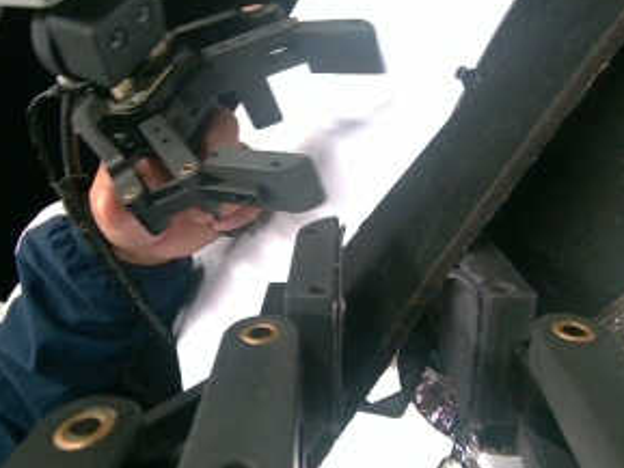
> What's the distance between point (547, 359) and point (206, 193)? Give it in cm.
approx 14.3 cm
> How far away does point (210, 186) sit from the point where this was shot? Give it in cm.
Looks like 17.9 cm.
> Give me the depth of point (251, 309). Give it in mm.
About 253 mm.
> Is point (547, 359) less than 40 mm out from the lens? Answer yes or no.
No.
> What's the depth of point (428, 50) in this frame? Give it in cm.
I'd say 21.2 cm.
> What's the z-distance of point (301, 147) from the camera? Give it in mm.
I'd say 290 mm.
